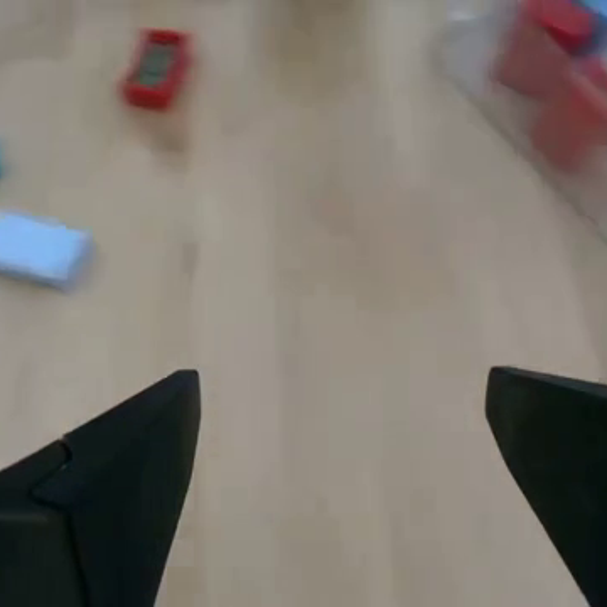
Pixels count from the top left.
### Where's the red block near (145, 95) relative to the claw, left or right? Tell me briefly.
Relative to the gripper, the red block near (145, 95) is on the left.

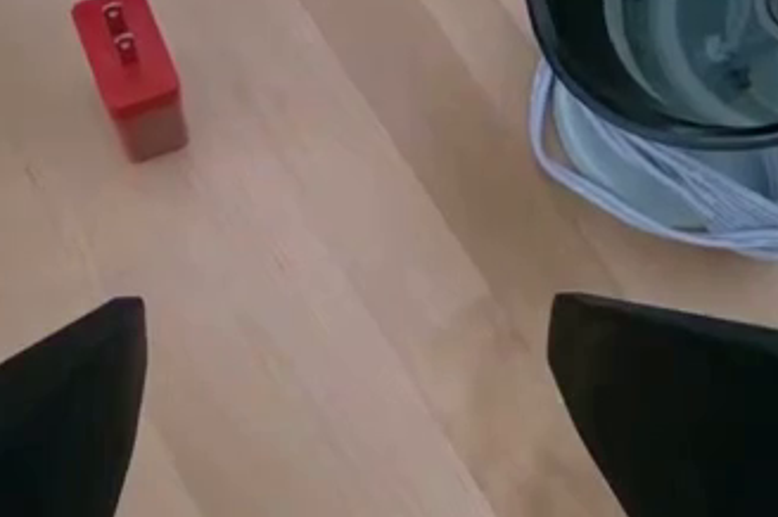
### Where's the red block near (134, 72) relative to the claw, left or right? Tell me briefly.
Relative to the gripper, the red block near (134, 72) is on the left.

